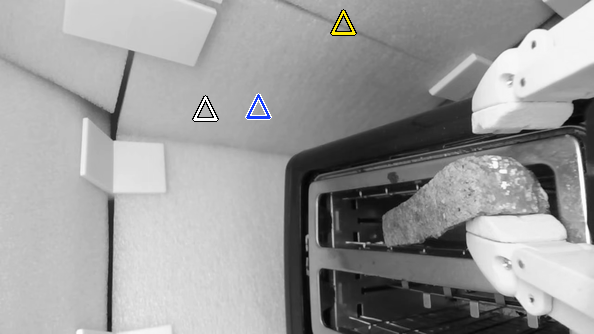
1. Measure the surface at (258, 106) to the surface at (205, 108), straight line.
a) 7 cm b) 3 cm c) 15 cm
a
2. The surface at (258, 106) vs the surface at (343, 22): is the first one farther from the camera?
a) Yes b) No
a
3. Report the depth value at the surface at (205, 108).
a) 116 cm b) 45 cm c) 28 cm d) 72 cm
b
